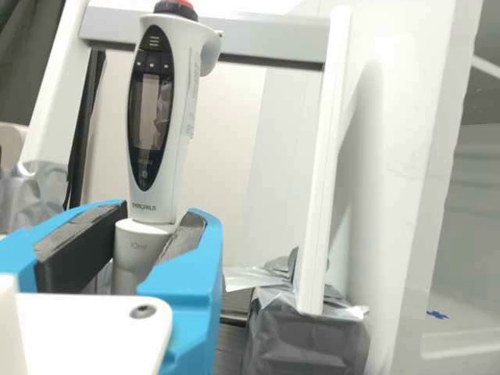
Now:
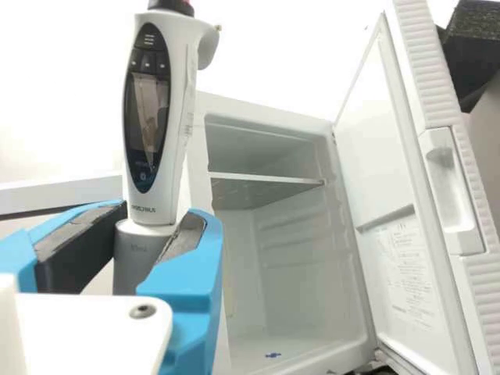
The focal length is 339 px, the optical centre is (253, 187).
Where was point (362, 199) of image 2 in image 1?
out of view
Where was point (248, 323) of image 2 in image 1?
hidden
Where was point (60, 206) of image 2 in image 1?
[243, 56]
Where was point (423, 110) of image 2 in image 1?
out of view
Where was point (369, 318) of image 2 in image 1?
out of view
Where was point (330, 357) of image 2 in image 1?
out of view
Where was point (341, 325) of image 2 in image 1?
out of view
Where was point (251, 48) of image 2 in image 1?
out of view
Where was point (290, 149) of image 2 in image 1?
out of view
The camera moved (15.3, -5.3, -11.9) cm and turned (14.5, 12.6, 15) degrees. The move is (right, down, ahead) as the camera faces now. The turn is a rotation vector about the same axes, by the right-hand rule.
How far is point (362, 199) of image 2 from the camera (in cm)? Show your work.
Same point in image 1: out of view, so can't triangulate
Estimated depth ≈ 55.4 cm
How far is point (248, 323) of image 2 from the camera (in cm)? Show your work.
Same point in image 1: hidden, so can't triangulate
Estimated depth ≈ 72.3 cm
